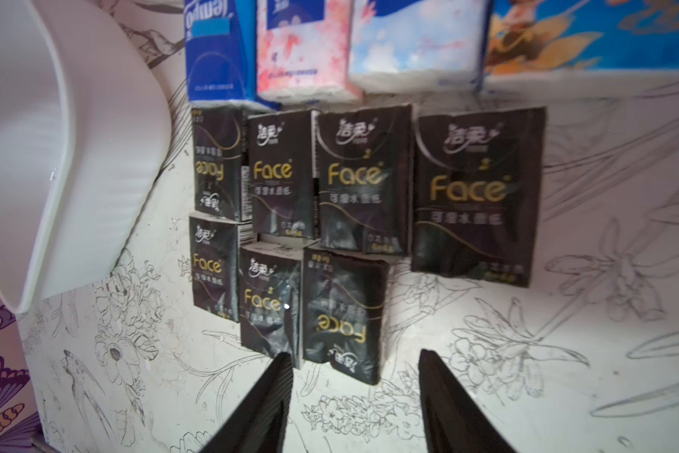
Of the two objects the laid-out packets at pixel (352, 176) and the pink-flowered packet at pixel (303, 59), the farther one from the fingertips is the pink-flowered packet.
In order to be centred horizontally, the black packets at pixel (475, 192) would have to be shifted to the left.
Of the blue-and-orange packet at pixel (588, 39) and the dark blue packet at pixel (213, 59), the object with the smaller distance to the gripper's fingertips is the blue-and-orange packet.
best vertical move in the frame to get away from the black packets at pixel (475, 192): down
